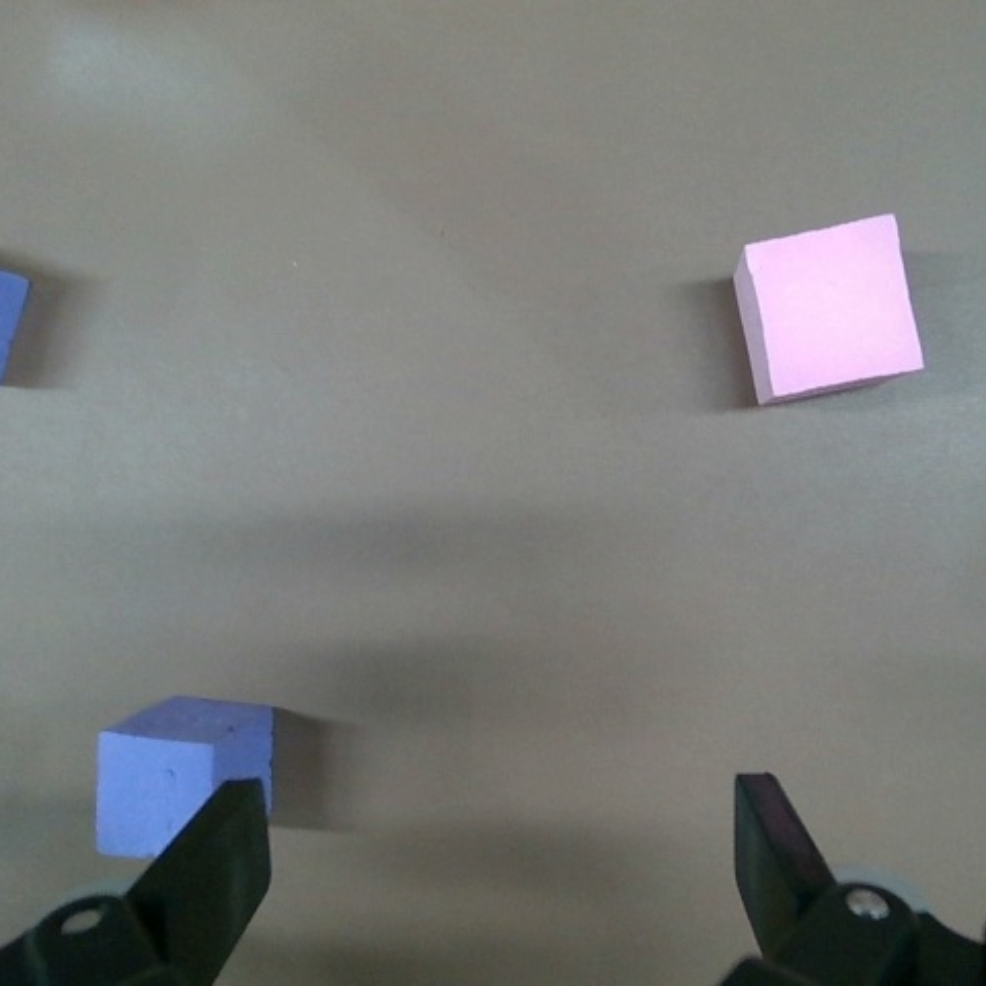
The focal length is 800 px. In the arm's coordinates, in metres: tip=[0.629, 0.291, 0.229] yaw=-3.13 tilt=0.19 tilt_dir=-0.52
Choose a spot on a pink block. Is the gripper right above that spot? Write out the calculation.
Pink block: pixel (822, 296)
Where the gripper would land: (607, 608)
Error right in the image ≈ 0.094 m
Error up in the image ≈ 0.135 m
Image right, in the arm's axes = (cos(yaw), sin(yaw)) = (cos(-3.13), sin(-3.13)) = (-1.000, -0.012)
Image up, in the arm's axes = (-sin(yaw), cos(yaw)) = (0.012, -1.000)
Move = error right * image right + error up * image up = 0.094 * (-1.000, -0.012) + 0.135 * (0.012, -1.000) = (-0.092, -0.136) m
Goal = tip + move = (0.629, 0.291) + (-0.092, -0.136) = (0.537, 0.155) m
Length of the move = sqrt((-0.092)^2 + (-0.136)^2) = 0.164 m
Lined up (within 0.02 m)? 0.164 >= 0.02, so no
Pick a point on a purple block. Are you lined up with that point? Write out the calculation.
Purple block: pixel (165, 759)
Where the gripper would land: (607, 608)
Error right in the image ≈ -0.200 m
Error up in the image ≈ -0.063 m
Image right, in the arm's axes = (cos(yaw), sin(yaw)) = (cos(-3.13), sin(-3.13)) = (-1.000, -0.012)
Image up, in the arm's axes = (-sin(yaw), cos(yaw)) = (0.012, -1.000)
Move = error right * image right + error up * image up = -0.200 * (-1.000, -0.012) + (-0.063) * (0.012, -1.000) = (0.199, 0.065) m
Goal = tip + move = (0.629, 0.291) + (0.199, 0.065) = (0.828, 0.356) m
Length of the move = sqrt(0.199^2 + 0.065^2) = 0.209 m
Lined up (within 0.02 m)? 0.209 >= 0.02, so no
